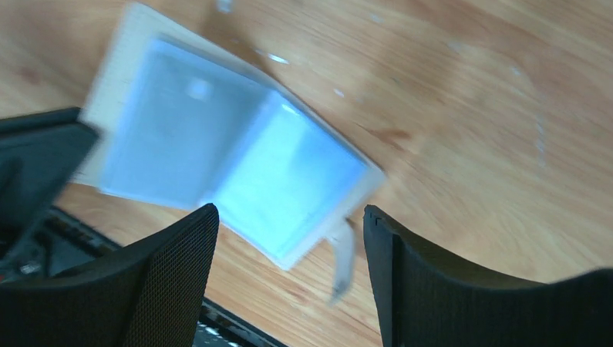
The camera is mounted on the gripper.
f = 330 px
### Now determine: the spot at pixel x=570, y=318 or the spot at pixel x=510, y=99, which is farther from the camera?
spot at pixel x=510, y=99

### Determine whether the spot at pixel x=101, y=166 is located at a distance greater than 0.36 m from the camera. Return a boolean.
False

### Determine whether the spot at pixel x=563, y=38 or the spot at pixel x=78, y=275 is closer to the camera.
spot at pixel x=78, y=275

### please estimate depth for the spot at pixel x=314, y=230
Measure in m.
0.221

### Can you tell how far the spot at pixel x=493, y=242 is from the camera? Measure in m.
0.188

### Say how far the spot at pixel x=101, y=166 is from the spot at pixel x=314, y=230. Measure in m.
0.131

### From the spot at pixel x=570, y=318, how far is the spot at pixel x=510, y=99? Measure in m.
0.144

